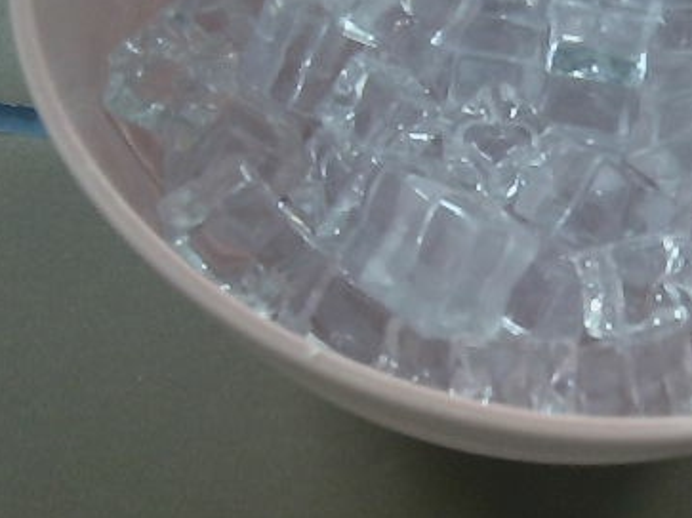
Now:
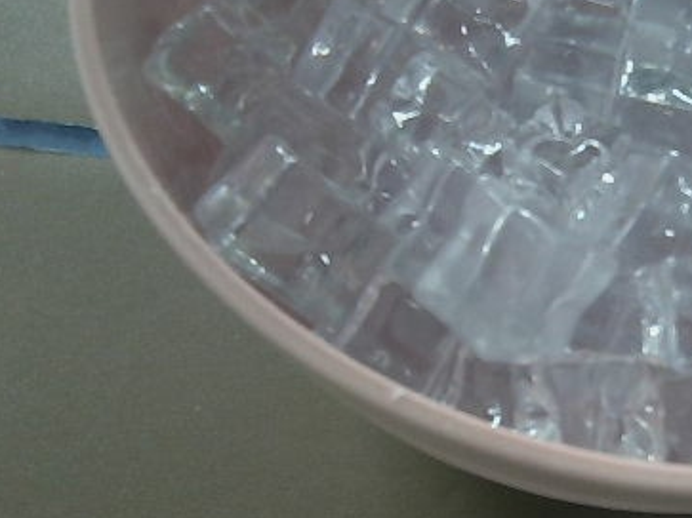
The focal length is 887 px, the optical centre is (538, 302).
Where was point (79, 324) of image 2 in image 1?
[23, 297]
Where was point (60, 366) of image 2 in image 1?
[4, 337]
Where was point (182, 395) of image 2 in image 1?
[124, 364]
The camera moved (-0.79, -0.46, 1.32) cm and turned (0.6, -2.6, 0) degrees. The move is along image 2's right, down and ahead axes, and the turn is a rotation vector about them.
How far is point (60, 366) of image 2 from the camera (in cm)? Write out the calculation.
Match in image 1: (4, 337)
Lens distortion: small
Without the rotation = (4, 337) rotated by (-0.6, 2.6, 0) degrees = (57, 345)
Disparity in y = 345 − 366 = -21 px
Pixels from centre = 345 − 302 = 43 px
Depth = (focal length × move down − pixels from centre × move ahead) / disparity = (887 × (-0.46) − 43 × 1.32) / (-21) = (-408.02 − 56.76) / (-21) = -464.78 / (-21) = 22.1 cm
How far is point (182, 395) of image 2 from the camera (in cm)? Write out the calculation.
Match in image 1: (124, 364)
Lens distortion: small
Without the rotation = (124, 364) rotated by (-0.6, 2.6, 0) degrees = (172, 372)
Disparity in y = 372 − 395 = -23 px
Pixels from centre = 372 − 302 = 70 px
Depth = (focal length × move down − pixels from centre × move ahead) / disparity = (887 × (-0.46) − 70 × 1.32) / (-23) = (-408.02 − 92.4) / (-23) = -500.42 / (-23) = 21.8 cm
